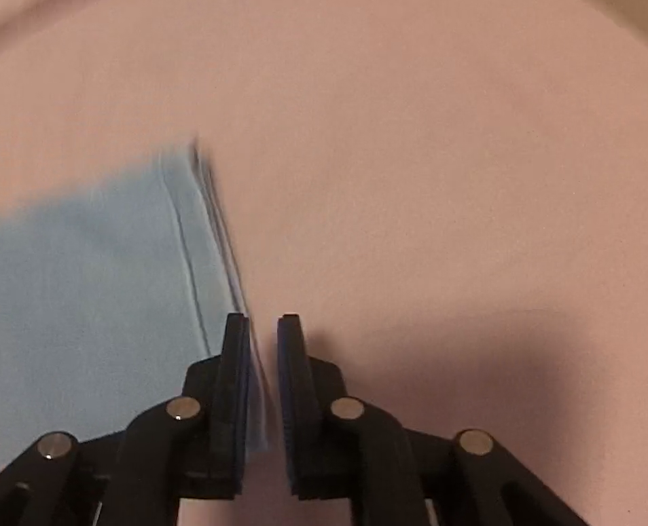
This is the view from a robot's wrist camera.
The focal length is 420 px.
I'd like the distance from the camera to the surface at x=238, y=23. (Unit: metres) 0.272 metres
Compare the depth of the surface at x=56, y=70 and the surface at x=72, y=342; which is closer to the camera? the surface at x=72, y=342
Give the 3D distance separating the surface at x=350, y=347 and the surface at x=308, y=263. (Unit: metres) 0.039 metres
For this image, determine the depth of the surface at x=63, y=364. (Unit: metres) 0.152 metres
Which is farther from the spot the photo was taken from, the surface at x=308, y=263 or the surface at x=408, y=393? the surface at x=308, y=263
What's the distance from my viewpoint to the surface at x=350, y=347? (Unit: metres) 0.150 metres
